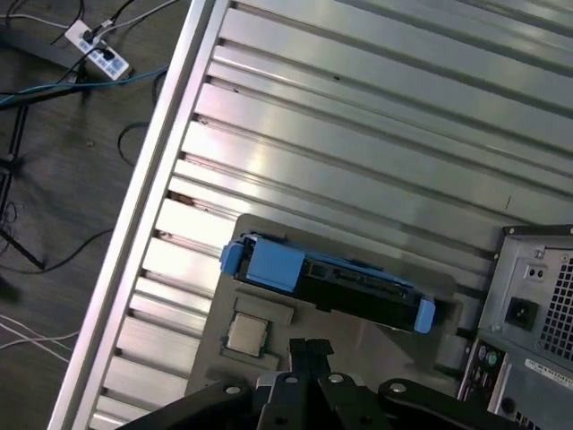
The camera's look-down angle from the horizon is 87 deg.
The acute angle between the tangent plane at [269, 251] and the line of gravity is 84 deg.
